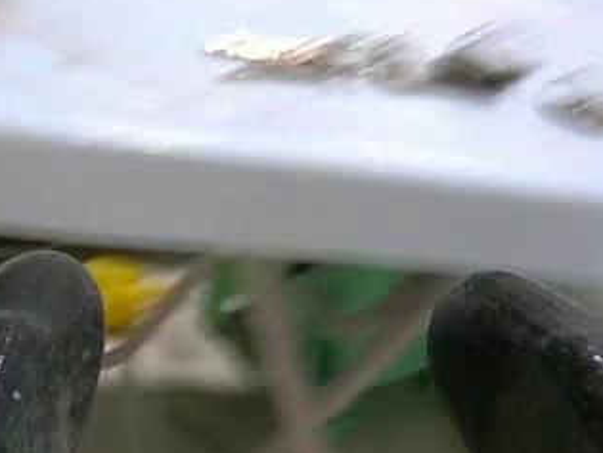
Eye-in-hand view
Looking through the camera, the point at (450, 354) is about 10.1 centimetres away.
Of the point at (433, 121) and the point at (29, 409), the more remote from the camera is the point at (433, 121).
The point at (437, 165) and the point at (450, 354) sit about 21.8 centimetres from each other.
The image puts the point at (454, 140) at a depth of 34.1 centimetres.
